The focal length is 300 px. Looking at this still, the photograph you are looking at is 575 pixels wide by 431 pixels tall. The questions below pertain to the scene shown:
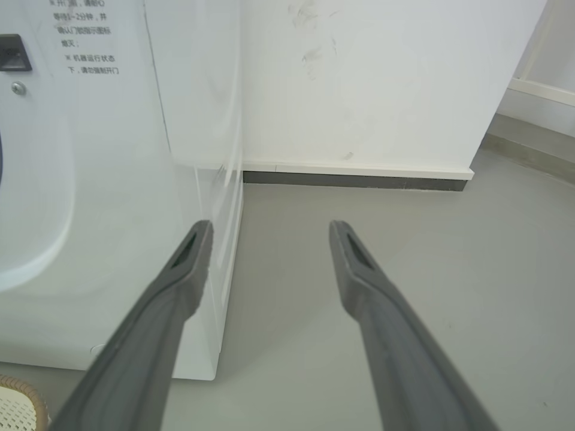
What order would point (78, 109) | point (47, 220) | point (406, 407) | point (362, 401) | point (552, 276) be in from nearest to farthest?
point (406, 407) < point (78, 109) < point (47, 220) < point (362, 401) < point (552, 276)

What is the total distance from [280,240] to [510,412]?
1.700 ft

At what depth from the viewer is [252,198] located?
863 millimetres

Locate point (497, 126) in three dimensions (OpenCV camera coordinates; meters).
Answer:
(0.848, -0.361, 1.228)

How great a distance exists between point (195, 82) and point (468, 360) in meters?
0.613

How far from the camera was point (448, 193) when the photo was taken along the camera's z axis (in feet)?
3.052

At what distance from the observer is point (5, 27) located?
0.513 ft

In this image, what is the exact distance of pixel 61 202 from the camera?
0.235 metres

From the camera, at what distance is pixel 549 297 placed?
2.148 ft

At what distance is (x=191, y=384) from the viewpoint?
462 millimetres

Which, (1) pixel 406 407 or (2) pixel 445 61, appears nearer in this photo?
(1) pixel 406 407

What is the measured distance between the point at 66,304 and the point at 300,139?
2.190ft

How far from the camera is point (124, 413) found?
51mm

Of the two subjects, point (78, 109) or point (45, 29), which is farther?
point (78, 109)

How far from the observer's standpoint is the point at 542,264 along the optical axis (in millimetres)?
730

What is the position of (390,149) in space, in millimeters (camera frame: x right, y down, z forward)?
(285, -186, 844)

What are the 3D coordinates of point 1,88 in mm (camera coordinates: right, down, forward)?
(-195, -87, 179)

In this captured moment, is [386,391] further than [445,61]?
No

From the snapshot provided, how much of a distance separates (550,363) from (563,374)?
24 mm

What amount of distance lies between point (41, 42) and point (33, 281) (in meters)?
0.246

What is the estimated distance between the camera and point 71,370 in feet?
1.441

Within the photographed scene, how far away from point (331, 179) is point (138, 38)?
0.788m

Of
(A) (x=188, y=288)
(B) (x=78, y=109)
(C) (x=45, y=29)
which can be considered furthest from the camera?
(B) (x=78, y=109)
